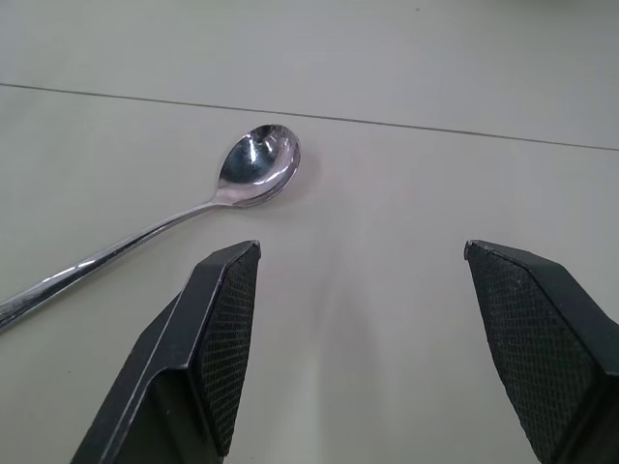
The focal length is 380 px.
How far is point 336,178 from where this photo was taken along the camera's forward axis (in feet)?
0.634

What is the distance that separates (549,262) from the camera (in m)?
0.075

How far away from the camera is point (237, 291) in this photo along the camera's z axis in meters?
0.079

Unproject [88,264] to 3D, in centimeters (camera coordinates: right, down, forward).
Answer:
(-8.8, 1.3, 15.5)

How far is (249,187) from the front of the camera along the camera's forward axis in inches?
7.20

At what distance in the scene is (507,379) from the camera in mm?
78

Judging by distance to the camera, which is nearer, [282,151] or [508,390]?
[508,390]

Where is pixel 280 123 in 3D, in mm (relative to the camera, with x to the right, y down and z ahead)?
(-14, -64, 222)

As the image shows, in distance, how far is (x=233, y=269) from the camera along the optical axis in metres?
0.078

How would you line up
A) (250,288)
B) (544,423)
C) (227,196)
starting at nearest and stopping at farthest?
1. (544,423)
2. (250,288)
3. (227,196)

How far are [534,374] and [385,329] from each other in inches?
3.00

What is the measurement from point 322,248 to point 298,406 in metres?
0.065

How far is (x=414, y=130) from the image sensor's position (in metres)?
0.229

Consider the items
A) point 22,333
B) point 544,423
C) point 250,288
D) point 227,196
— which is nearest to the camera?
point 544,423

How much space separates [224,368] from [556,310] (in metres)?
0.058

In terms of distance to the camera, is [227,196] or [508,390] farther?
[227,196]

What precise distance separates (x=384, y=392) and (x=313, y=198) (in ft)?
0.302

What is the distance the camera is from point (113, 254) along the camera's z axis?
158mm

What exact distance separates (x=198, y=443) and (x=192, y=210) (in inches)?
4.93

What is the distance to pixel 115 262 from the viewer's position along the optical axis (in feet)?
0.511

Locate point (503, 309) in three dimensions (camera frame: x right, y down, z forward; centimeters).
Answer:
(4.2, 1.7, 8.1)

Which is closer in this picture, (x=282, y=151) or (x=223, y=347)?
(x=223, y=347)

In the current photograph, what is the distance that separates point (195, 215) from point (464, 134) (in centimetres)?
16.7
